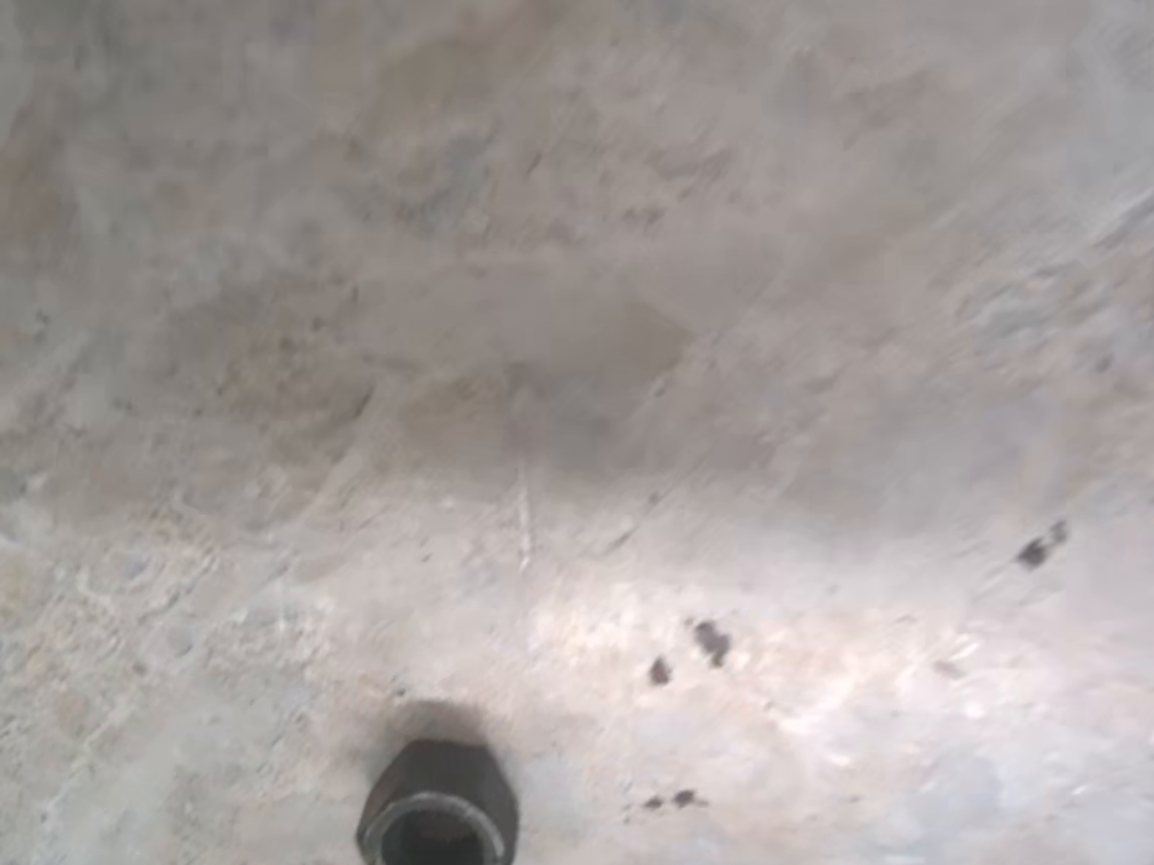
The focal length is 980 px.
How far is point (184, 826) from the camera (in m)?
0.155
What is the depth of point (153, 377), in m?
0.129
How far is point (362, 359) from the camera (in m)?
0.128
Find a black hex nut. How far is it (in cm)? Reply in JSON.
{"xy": [443, 807], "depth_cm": 13.8}
